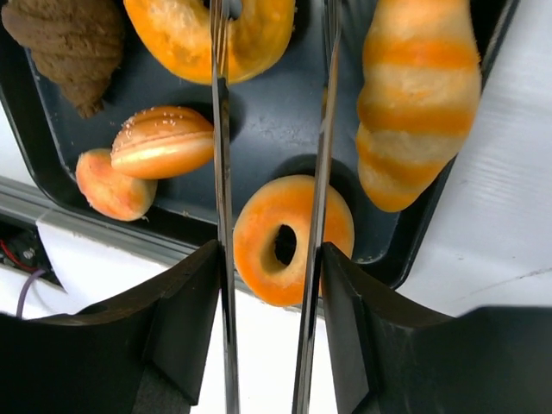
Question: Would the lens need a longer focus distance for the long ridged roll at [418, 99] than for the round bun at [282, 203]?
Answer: no

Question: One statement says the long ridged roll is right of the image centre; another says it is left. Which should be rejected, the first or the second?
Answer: the second

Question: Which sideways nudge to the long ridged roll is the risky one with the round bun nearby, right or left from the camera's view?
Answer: left

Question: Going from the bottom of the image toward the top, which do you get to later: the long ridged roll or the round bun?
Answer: the long ridged roll

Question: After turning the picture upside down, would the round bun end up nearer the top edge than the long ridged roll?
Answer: yes

